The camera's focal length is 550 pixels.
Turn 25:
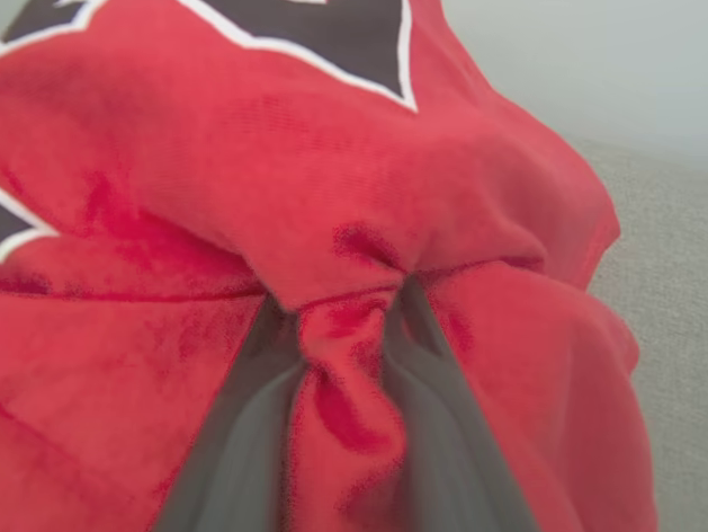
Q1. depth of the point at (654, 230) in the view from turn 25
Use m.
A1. The point at (654, 230) in the view from turn 25 appears at a camera distance of 0.311 meters.

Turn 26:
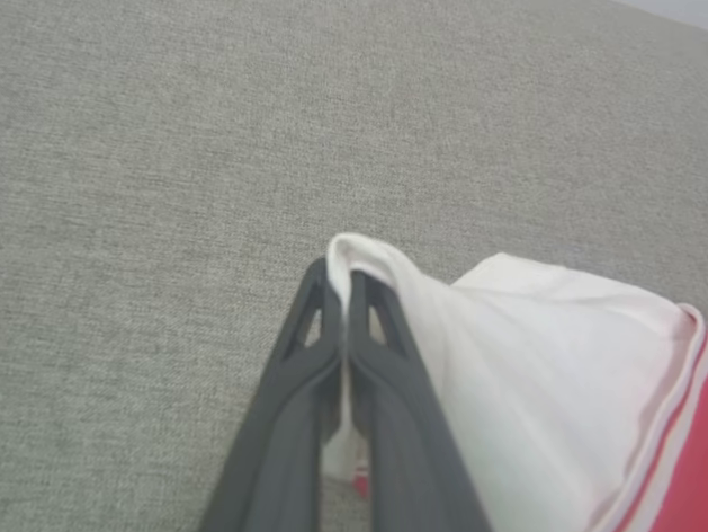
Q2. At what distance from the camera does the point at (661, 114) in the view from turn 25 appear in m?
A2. The point at (661, 114) in the view from turn 25 lies at roughly 0.473 meters from the camera.

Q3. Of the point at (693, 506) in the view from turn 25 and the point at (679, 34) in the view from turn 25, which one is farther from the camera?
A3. Of the two, the point at (679, 34) in the view from turn 25 and the point at (693, 506) in the view from turn 25, the farther is the point at (679, 34) in the view from turn 25.

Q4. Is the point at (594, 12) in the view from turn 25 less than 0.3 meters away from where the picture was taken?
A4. No.

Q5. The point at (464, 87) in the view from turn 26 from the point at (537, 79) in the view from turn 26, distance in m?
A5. The Euclidean distance from the point at (464, 87) in the view from turn 26 to the point at (537, 79) in the view from turn 26 measures 0.052 meters.

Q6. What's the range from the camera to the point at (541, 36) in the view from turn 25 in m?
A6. The point at (541, 36) in the view from turn 25 is at a depth of 0.467 meters.

